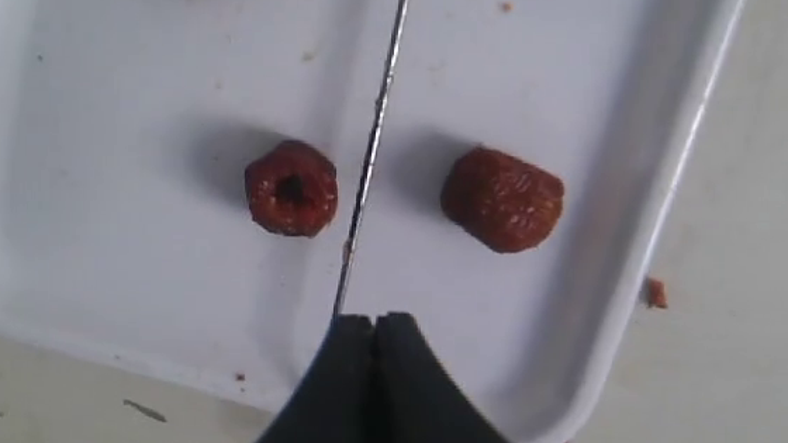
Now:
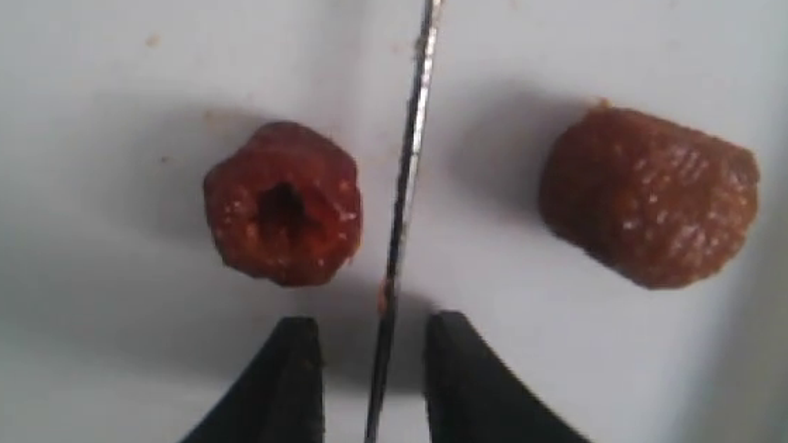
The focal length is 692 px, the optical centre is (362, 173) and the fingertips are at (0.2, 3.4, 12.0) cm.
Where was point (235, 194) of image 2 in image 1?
[265, 178]
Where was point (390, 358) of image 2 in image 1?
[348, 288]
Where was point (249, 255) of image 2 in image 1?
[270, 215]
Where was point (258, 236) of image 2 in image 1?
[275, 205]
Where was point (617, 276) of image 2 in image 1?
[480, 244]
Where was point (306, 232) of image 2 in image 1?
[304, 204]
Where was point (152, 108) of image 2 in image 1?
[212, 126]
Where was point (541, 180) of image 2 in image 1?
[442, 187]
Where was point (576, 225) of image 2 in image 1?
[460, 214]
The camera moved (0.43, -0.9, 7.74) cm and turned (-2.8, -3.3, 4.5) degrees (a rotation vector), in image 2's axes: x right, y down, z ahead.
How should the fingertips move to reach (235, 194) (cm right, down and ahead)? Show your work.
Match in image 1: (265, 178)
Lens distortion: small
With the camera's turn undone = (265, 178) rotated by (2.8, 3.3, -4.5) degrees = (305, 150)
Shift in x = 305 - 235 = 70 px
Pixels from centre = 305 - 362 = -57 px
Depth = (focal length * move right - pixels from centre * move ahead) / shift = (692 * 0.43 - (-57) * 7.74) / 70 = (297.56 - (-441.18)) / 70 = 738.74 / 70 = 10.6 cm
Right of the camera = (x - centre x) * depth / focal length = (235 - 362) * 10.6 / 692 = -1.9 cm
Down from the camera = (y - centre y) * depth / focal length = (194 - 173) * 10.6 / 692 = 0.3 cm
Offset = (right, down, depth) - fingertips = (-1.9, 0.3, 10.6) - (0.2, 3.4, 12.0) = (-2.1, -3.1, -1.4) cm
Would closing now pinch that exact spot? no
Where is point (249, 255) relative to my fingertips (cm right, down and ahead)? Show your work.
Match in image 1: (270, 215)
Lens distortion: small
With the camera's turn undone = (270, 215) rotated by (2.8, 3.3, -4.5) degrees = (313, 186)
Shift in y = 186 - 255 = -69 px
Pixels from centre = 186 - 173 = 13 px
Depth = (focal length * move down - pixels from centre * move ahead) / shift = (692 * (-0.9) - 13 * 7.74) / (-69) = (-622.8 - 100.62) / (-69) = -723.42 / (-69) = 10.5 cm
Right of the camera = (x - centre x) * depth / focal length = (249 - 362) * 10.5 / 692 = -1.7 cm
Down from the camera = (y - centre y) * depth / focal length = (255 - 173) * 10.5 / 692 = 1.2 cm
Offset = (right, down, depth) - fingertips = (-1.7, 1.2, 10.5) - (0.2, 3.4, 12.0) = (-1.9, -2.2, -1.5) cm
Would closing now pinch that exact spot? no
